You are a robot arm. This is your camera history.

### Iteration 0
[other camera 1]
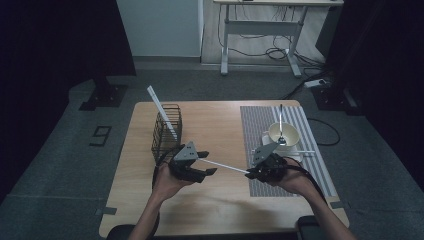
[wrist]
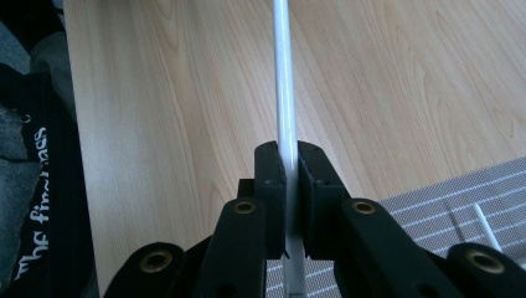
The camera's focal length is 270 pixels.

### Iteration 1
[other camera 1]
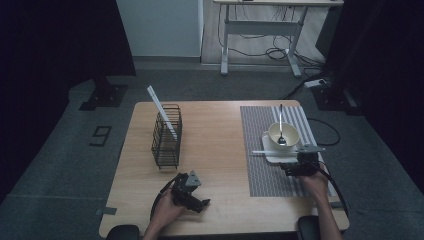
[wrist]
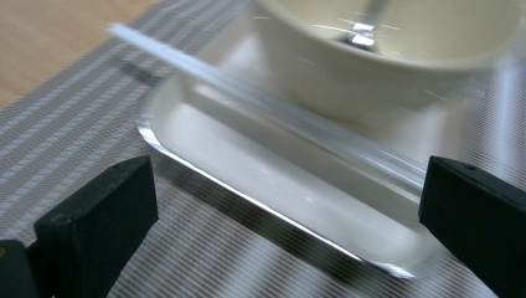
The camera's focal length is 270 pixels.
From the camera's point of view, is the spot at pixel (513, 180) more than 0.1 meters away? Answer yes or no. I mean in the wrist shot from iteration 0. yes
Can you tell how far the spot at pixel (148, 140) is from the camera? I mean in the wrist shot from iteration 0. about 0.236 meters
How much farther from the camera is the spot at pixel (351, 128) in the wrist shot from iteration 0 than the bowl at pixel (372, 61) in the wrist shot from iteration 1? 0.164 meters
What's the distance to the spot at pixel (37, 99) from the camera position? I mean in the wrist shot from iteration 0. about 0.303 meters
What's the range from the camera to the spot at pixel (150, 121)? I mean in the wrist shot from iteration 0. about 0.241 meters
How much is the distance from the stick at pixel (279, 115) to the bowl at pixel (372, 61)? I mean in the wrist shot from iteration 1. about 0.073 meters
